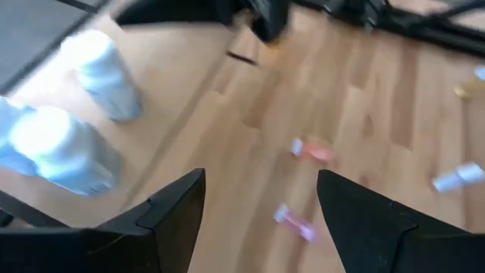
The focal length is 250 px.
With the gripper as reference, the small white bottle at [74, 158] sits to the left.
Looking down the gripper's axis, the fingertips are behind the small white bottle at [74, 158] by 3 in.
